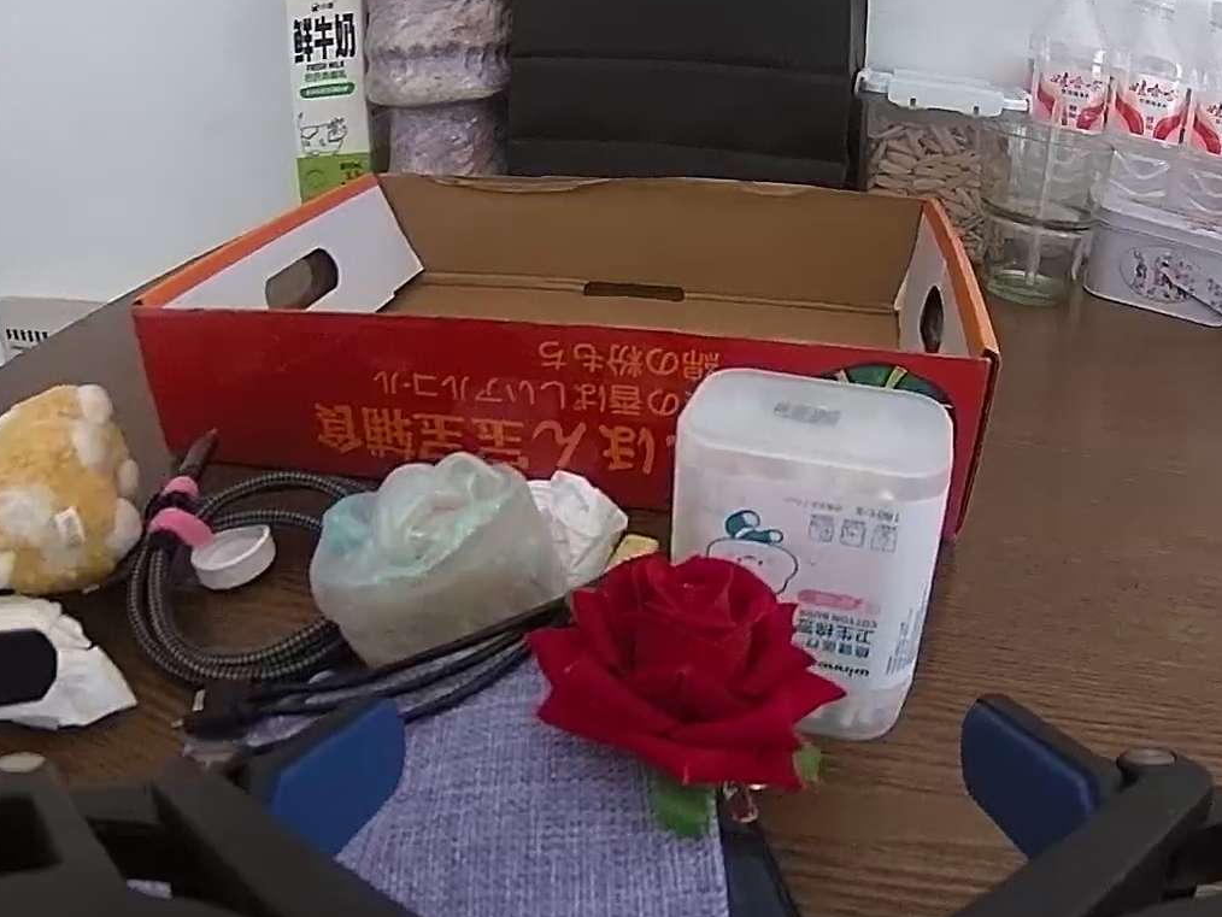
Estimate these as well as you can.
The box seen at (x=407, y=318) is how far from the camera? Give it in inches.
11.3 in
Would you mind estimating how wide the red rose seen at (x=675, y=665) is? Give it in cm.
4.9 cm
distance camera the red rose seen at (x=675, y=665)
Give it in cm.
16.5 cm
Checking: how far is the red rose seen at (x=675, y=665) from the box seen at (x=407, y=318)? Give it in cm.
17.8 cm
